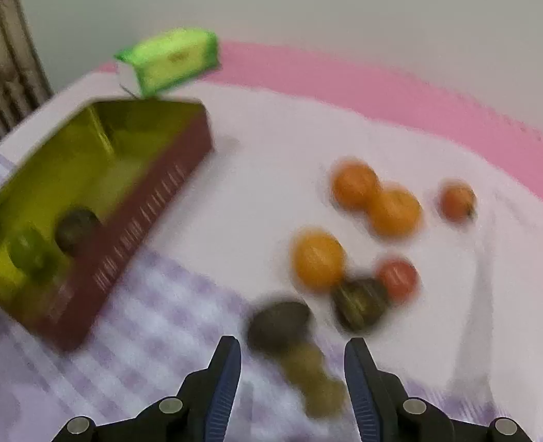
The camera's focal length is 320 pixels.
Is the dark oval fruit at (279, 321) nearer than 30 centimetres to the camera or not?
yes
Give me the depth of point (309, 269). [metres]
The camera is 0.186 metres from point (309, 269).
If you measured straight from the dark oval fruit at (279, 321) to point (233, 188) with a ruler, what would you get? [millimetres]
That's roughly 137 millimetres.
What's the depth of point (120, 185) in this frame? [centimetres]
I'd estimate 28.1 centimetres.
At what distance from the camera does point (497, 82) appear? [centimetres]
The depth is 32.0 centimetres.
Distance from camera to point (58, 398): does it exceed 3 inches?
yes
